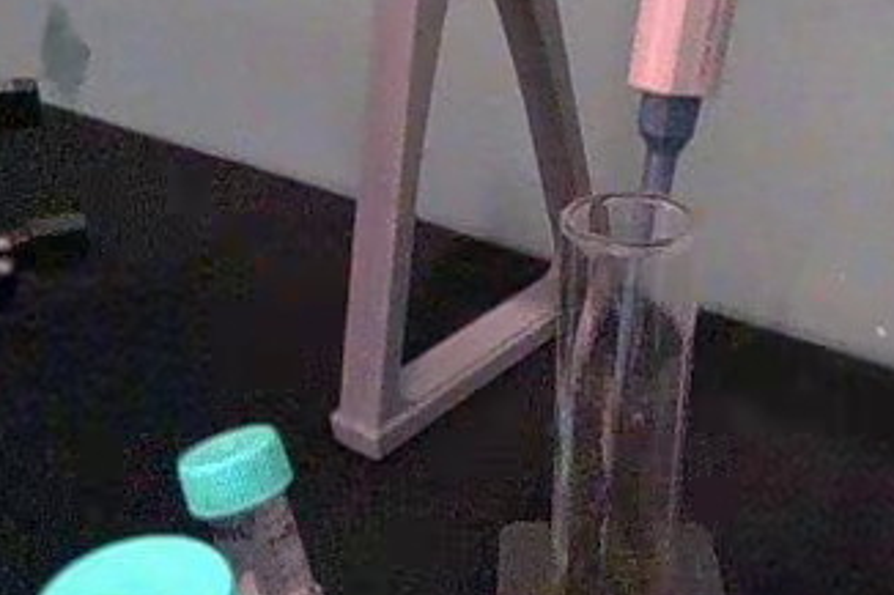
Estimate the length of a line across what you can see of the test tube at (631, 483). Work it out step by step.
True span: about 1.5 cm
Edges: (556, 482), (679, 485)
Span in pixels = sqrt((679 - 556)^2 + (485 - 482)^2) = 123 px
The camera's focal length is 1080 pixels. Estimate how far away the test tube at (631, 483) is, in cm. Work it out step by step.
Depth = focal length * true span / span in pixels = 1080 * 1.5 / 123 = 13.2 cm
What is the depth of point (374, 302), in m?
0.414
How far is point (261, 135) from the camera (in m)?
0.700
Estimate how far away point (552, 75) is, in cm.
45.8
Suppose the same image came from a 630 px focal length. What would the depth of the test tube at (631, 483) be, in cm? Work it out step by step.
Depth = focal length * true span / span in pixels = 630 * 1.5 / 123 = 7.7 cm
